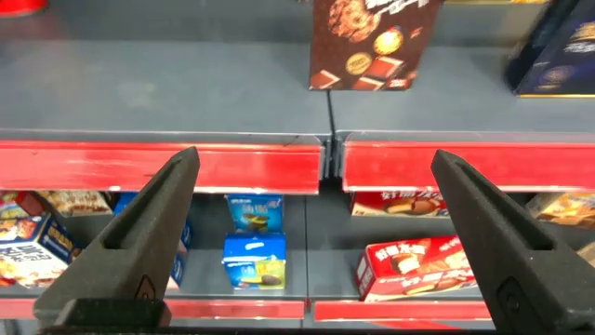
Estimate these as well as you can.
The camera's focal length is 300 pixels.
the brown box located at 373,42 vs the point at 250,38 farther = the point at 250,38
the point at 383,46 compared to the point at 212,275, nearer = the point at 383,46
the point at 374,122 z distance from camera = 23.3 cm
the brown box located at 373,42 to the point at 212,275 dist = 48.4 cm
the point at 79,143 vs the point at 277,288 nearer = the point at 79,143
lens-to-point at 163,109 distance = 24.9 cm
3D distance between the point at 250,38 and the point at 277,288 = 41.1 cm
